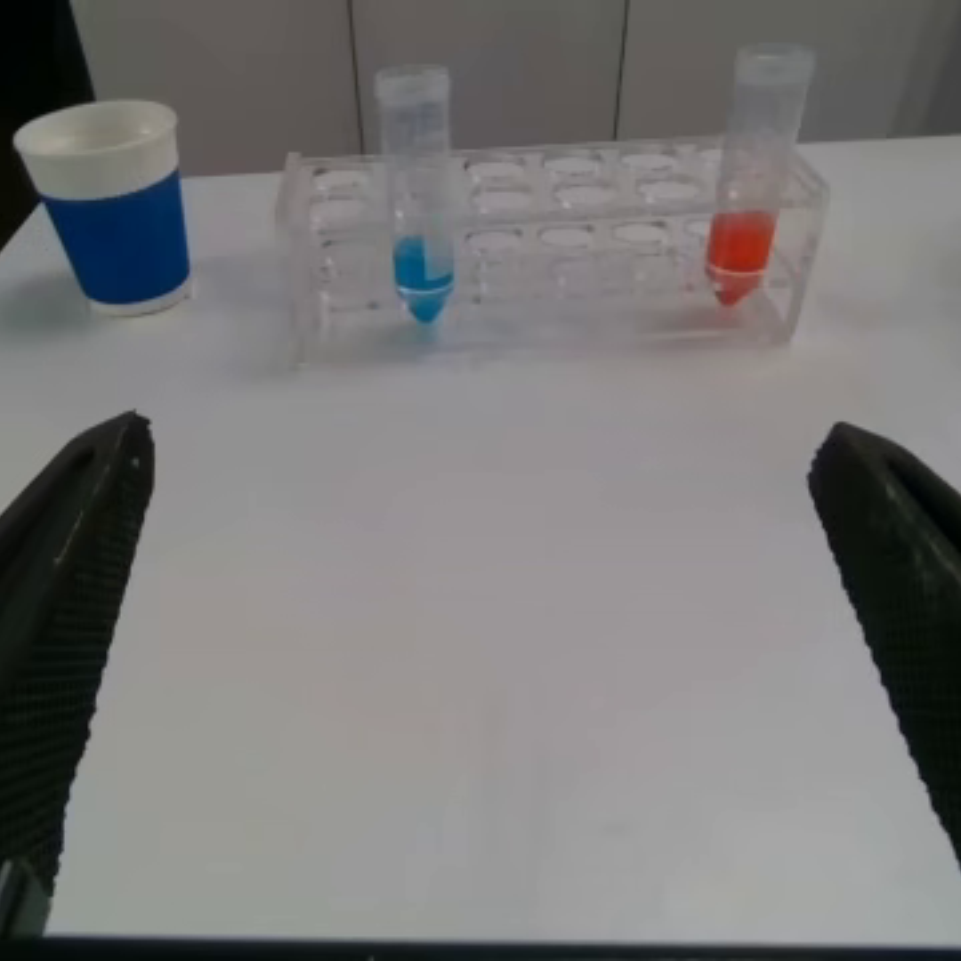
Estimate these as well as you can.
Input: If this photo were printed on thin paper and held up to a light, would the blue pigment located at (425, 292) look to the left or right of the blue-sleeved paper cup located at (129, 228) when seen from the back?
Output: Left
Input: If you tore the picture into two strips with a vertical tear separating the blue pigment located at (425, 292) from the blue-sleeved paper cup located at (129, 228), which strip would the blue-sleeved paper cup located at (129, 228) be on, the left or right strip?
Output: Left
